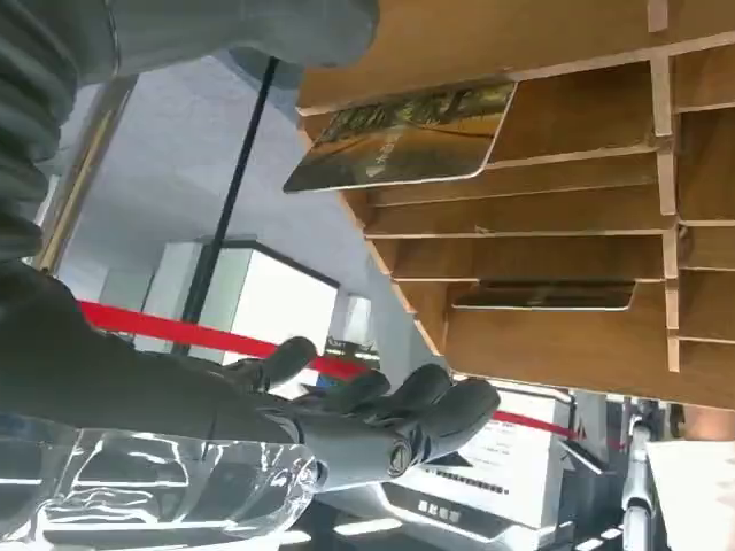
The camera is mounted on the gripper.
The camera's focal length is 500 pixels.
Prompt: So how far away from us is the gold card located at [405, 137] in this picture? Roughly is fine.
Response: Maybe 0.12 metres.

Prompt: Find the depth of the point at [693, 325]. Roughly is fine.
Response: It's about 0.16 metres away.

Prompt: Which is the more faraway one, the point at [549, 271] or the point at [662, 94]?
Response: The farther one is the point at [549, 271].

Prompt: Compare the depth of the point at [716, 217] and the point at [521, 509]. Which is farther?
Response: The point at [521, 509] is the more distant one.

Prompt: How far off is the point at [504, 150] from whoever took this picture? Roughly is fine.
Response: Depth: 0.14 metres.

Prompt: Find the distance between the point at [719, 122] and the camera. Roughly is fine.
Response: Maybe 0.13 metres.

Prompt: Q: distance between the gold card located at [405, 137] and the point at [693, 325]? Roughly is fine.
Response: About 0.12 metres, straight-line.

